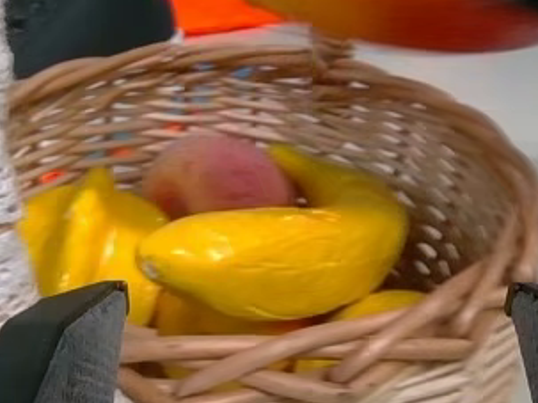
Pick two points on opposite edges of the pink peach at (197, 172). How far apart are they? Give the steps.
True span ≈ 5.4 cm
Opposite edges: (145, 178), (275, 164)
Span in the image = √((275 − 145)² + (178 − 164)²) = 131 px
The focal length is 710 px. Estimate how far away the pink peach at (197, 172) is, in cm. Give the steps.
Distance from the camera = focal length × true span ÷ span in the image = 710 × 5.4 ÷ 131 = 29.3 cm
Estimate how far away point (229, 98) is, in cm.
30.0
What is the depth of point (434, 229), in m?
0.262
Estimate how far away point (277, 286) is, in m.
0.201
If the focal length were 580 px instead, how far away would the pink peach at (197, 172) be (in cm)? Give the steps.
Distance from the camera = focal length × true span ÷ span in the image = 580 × 5.4 ÷ 131 = 23.9 cm
